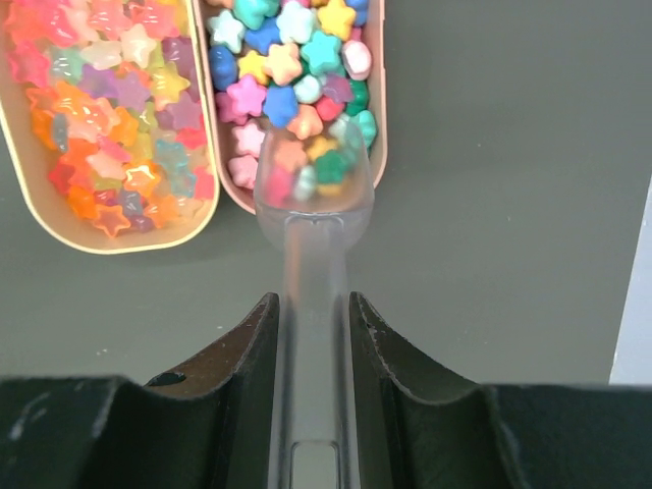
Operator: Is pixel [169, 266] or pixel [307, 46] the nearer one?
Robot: Pixel [307, 46].
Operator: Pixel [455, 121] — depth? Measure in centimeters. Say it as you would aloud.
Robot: Twenty-nine centimetres.
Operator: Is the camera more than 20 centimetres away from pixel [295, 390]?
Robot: No.
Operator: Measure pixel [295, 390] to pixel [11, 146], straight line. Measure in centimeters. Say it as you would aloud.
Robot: Twenty centimetres.
